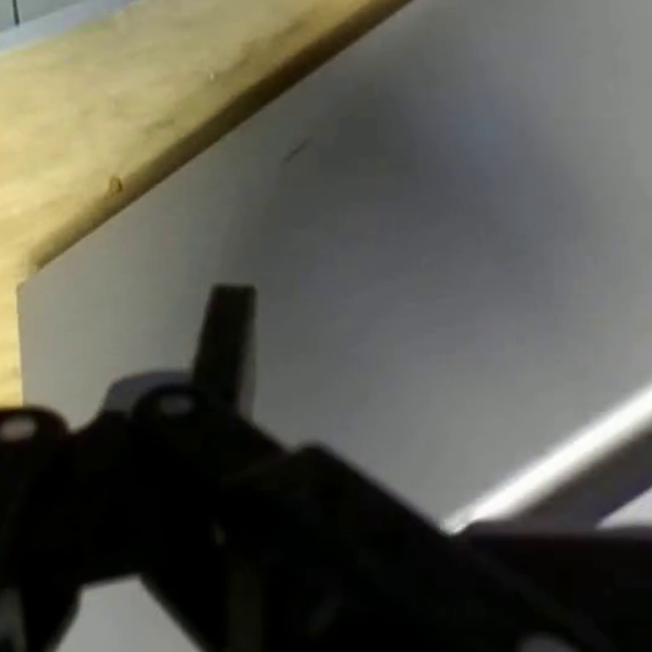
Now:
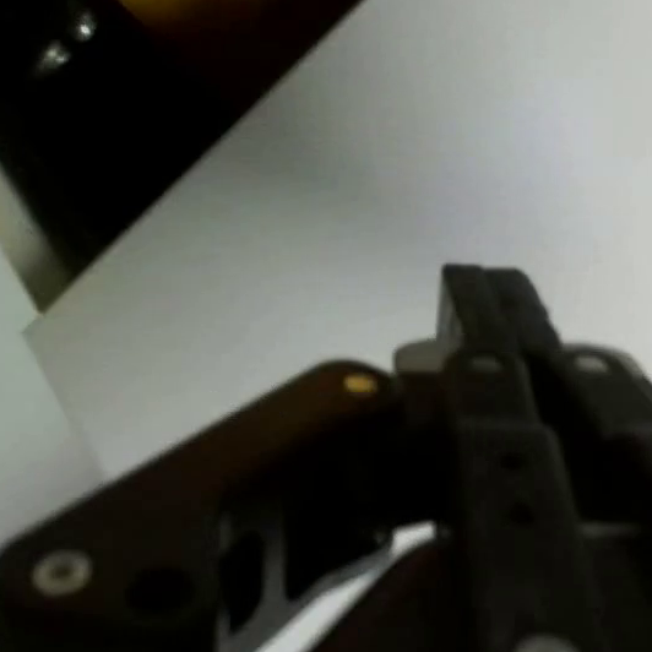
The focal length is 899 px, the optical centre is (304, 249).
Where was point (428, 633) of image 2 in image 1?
on the gripper
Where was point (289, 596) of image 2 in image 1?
on the gripper
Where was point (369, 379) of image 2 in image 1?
on the gripper
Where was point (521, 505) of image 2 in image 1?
on the gripper
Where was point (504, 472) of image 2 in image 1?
on the gripper
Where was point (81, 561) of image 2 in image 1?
on the gripper
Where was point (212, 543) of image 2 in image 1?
on the gripper
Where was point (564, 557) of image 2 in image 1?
on the gripper
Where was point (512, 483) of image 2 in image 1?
on the gripper
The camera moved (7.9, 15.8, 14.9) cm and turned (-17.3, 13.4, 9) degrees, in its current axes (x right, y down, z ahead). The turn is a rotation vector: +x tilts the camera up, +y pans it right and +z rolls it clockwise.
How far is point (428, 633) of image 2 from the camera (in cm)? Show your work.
Same point in image 1: it moves with the camera, so can't triangulate
Depth by eye: about 8.4 cm
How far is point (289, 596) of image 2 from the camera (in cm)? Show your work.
Same point in image 1: it moves with the camera, so can't triangulate
Depth by eye: about 11.8 cm
